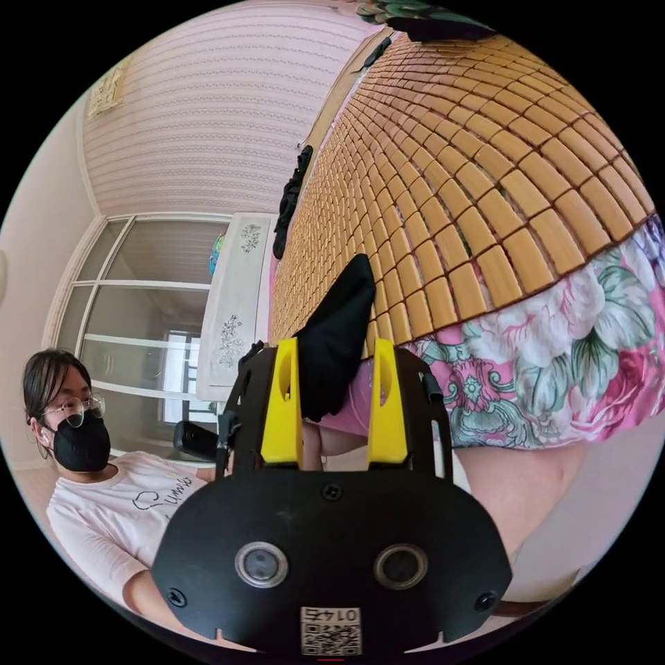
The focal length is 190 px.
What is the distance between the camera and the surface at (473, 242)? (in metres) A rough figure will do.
It's 0.10 m away.
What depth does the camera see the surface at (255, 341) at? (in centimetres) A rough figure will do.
Close to 126 cm.
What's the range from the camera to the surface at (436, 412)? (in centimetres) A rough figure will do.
I'd estimate 7 cm.
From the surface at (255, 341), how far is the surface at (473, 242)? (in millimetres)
Just about 1324 mm.
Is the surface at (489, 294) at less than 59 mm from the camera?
No
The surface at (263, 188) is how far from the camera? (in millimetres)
Its depth is about 1344 mm.
